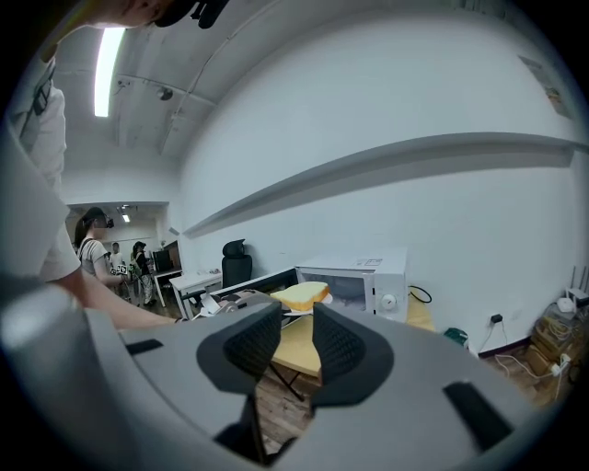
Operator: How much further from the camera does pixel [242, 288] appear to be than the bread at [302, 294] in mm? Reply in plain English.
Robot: It's 190 mm deeper.
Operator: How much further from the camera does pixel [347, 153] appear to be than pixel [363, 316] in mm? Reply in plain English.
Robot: It's 569 mm deeper.
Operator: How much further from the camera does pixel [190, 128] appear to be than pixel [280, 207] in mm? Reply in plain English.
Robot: It's 522 mm deeper.
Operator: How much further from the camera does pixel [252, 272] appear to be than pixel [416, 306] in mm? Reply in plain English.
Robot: It's 914 mm deeper.
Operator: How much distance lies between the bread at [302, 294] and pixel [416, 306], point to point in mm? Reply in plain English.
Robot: 572 mm
